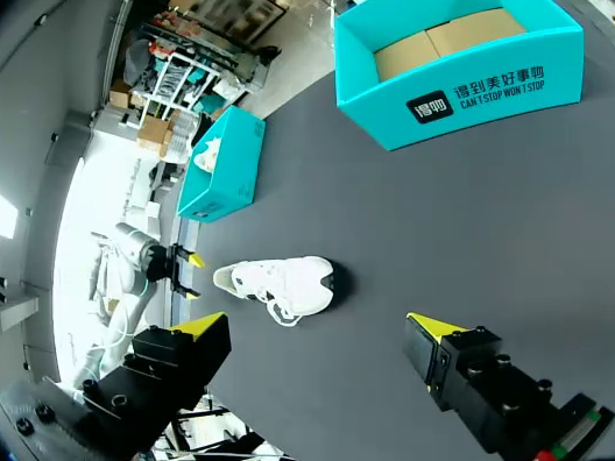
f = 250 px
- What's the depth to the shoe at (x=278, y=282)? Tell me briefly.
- Looks like 41.2 centimetres.
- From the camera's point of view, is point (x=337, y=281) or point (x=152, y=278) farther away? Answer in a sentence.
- Point (x=152, y=278), it's more distant.
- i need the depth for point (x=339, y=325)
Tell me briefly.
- About 39.4 centimetres.
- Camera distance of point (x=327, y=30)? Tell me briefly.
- Roughly 217.1 centimetres from the viewpoint.
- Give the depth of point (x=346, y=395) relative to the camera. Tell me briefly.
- Looks like 34.6 centimetres.
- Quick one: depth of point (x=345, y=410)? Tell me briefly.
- Around 33.8 centimetres.
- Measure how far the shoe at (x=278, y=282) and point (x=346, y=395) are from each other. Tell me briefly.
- Roughly 23.3 centimetres.
